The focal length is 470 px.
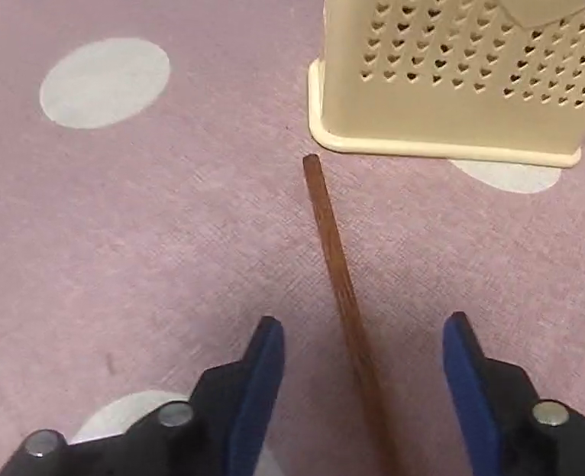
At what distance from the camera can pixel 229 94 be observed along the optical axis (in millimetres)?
208

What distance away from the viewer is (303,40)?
235mm

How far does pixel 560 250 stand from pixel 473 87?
76 mm

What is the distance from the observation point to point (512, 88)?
160 mm

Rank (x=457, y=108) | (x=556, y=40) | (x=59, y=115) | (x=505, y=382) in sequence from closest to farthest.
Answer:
(x=505, y=382) → (x=556, y=40) → (x=457, y=108) → (x=59, y=115)

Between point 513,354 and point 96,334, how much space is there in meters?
0.139

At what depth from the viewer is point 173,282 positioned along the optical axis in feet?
0.507

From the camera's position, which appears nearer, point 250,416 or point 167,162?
point 250,416

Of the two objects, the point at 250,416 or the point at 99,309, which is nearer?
the point at 250,416

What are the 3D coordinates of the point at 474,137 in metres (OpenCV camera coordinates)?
(0.077, -0.042, 0.186)

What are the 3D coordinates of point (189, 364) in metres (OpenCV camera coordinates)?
(-0.033, 0.039, 0.139)

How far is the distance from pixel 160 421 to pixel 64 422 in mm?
68

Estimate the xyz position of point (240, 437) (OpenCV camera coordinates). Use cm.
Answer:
(-1.1, 3.8, 8.5)

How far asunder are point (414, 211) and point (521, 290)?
2.03 inches

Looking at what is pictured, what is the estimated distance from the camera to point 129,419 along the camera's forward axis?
0.128 meters

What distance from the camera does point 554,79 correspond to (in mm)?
155

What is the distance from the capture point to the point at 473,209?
7.00 inches

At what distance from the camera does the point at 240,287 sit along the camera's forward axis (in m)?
0.155

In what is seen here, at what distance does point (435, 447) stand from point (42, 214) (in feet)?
0.532

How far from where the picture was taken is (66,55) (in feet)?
0.728

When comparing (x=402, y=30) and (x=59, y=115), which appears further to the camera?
(x=59, y=115)

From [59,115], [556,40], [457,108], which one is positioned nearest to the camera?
[556,40]

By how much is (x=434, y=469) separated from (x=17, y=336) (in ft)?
0.460
